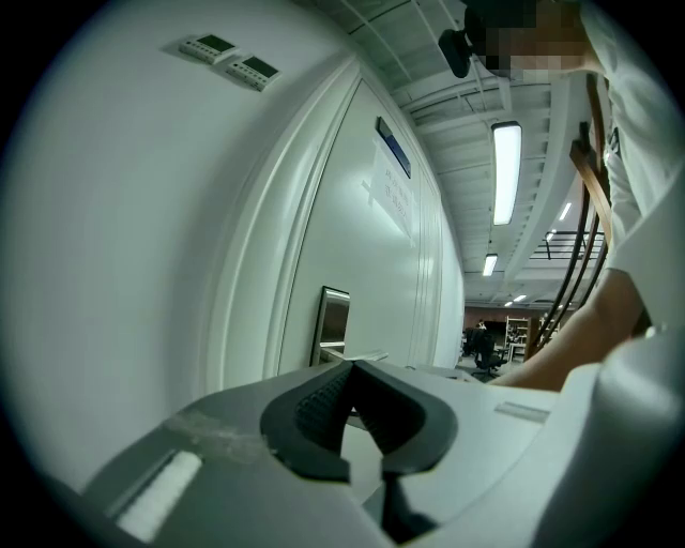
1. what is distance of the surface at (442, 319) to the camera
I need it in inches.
About 43.5 inches.
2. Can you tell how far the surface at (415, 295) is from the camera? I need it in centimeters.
About 63.6 centimeters.
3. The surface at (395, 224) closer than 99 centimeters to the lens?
Yep.
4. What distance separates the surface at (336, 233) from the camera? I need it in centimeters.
About 31.7 centimeters.
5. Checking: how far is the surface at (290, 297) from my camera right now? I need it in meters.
About 0.245 meters.
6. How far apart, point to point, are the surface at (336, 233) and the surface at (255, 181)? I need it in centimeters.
About 17.7 centimeters.
